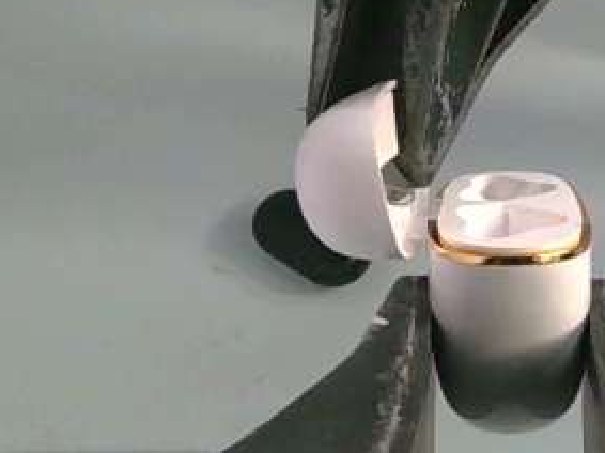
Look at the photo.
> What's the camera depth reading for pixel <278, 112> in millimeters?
561 millimetres
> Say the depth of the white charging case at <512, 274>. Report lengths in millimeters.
115 millimetres
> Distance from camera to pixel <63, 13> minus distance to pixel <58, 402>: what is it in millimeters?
143 millimetres
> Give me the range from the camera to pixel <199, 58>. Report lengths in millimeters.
588 millimetres
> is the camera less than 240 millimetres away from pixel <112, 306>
No
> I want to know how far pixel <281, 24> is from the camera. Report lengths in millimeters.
601 millimetres
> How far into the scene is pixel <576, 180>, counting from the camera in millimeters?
516 millimetres
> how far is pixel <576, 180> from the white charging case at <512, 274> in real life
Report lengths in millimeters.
423 millimetres
